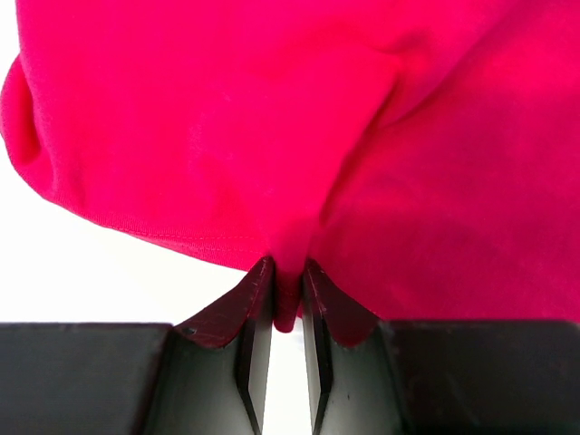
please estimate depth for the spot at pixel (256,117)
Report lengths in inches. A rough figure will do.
Approximately 5 in

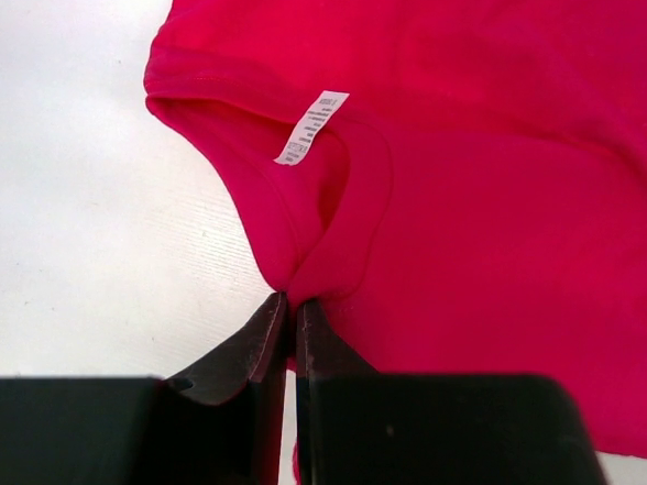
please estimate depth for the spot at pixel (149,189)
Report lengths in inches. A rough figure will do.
Approximately 12 in

